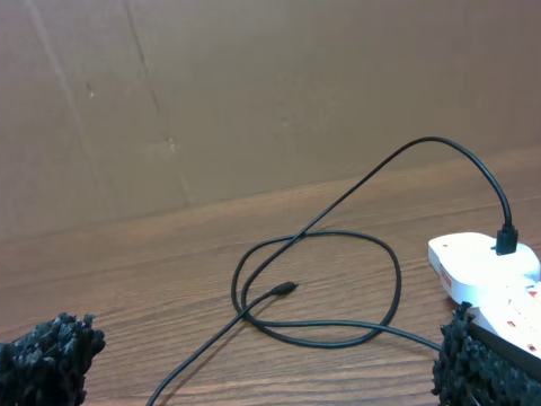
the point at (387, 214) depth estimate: 48.6cm
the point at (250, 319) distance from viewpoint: 35.7cm
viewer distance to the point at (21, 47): 54.7cm
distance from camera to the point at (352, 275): 39.1cm
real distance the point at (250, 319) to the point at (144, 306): 13.9cm
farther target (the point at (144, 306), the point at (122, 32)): the point at (122, 32)
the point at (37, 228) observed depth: 67.5cm
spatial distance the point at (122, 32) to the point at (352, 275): 47.4cm
